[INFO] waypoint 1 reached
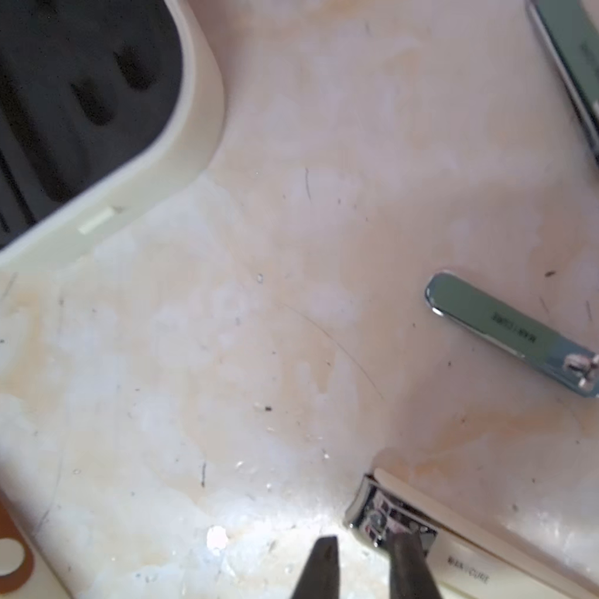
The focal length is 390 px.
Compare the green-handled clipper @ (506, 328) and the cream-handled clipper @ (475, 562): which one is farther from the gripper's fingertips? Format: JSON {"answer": "green-handled clipper"}
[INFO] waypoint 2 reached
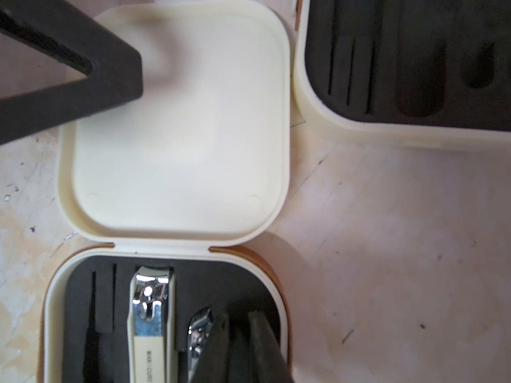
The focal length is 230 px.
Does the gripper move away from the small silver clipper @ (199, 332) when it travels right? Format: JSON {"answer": true}
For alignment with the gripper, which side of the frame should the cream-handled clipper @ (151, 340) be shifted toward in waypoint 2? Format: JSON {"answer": "right"}
